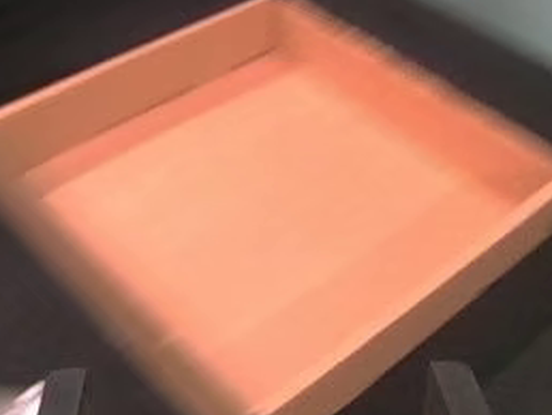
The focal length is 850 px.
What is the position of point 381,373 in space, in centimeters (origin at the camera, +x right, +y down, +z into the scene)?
(4.1, 6.5, 35.3)

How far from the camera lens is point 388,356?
34.4 cm

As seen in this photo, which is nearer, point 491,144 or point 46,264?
point 46,264

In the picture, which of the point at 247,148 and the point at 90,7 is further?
the point at 90,7

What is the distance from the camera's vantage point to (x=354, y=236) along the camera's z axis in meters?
0.411

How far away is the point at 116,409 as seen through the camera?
1.087 feet

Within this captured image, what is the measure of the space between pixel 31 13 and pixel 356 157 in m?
0.229

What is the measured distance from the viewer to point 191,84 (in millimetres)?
474

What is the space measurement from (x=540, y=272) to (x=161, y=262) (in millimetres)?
174

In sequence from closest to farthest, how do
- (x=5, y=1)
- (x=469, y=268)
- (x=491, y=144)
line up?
1. (x=469, y=268)
2. (x=491, y=144)
3. (x=5, y=1)

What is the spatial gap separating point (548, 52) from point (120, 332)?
0.626 meters

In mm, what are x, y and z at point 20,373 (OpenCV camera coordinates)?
(-101, 65, 336)

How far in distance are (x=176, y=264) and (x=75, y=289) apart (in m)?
0.048

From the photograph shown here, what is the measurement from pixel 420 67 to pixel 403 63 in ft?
0.034

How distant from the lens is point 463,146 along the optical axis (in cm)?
43.7

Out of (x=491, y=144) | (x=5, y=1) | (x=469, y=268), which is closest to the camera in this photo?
(x=469, y=268)

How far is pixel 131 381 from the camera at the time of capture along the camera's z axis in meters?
0.341

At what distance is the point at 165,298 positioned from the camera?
14.69 inches

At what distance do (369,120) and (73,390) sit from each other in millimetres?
341

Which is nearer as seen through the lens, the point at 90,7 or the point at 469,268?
the point at 469,268

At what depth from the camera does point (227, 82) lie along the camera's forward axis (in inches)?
19.14

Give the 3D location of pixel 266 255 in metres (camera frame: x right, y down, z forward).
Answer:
(-0.005, 0.021, 0.396)

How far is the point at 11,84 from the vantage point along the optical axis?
18.33 inches
